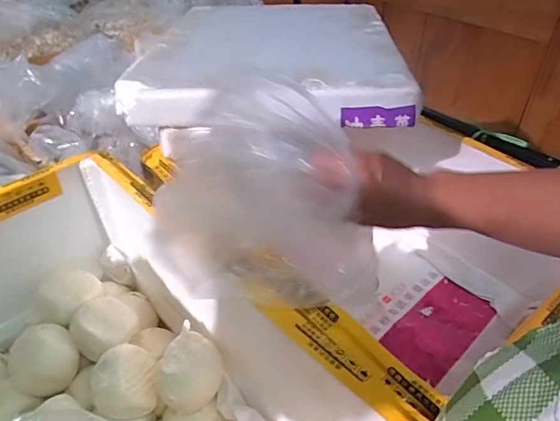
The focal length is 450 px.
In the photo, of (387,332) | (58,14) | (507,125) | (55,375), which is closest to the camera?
(55,375)

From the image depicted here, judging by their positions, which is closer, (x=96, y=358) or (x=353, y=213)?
(x=353, y=213)

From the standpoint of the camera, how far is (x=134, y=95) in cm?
64.9

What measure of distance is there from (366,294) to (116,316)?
0.426 metres

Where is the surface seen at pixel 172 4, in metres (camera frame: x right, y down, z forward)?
(-0.311, -0.596, 1.322)

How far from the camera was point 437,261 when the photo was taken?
0.837m

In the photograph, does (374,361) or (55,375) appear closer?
(374,361)

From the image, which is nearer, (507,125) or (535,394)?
(535,394)

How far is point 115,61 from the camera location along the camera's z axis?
124.3 cm

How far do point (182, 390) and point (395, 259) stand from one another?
46.4 cm

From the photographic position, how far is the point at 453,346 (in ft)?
2.437

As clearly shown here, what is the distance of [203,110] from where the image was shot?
638 millimetres

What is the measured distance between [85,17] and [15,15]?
0.282m

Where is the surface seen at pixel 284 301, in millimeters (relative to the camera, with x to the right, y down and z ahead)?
(4, 93, 470)

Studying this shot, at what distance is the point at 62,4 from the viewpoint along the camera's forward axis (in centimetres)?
145.3

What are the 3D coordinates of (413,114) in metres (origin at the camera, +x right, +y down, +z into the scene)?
(0.186, -0.133, 0.632)

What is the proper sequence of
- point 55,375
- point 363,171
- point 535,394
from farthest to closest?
point 55,375
point 363,171
point 535,394

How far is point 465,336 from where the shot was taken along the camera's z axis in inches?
29.70

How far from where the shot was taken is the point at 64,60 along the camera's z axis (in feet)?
4.065

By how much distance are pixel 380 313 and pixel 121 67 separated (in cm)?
86.8

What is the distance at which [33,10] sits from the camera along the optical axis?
54.23 inches

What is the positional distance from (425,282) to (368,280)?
10.4 centimetres

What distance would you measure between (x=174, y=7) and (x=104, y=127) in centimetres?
58.6
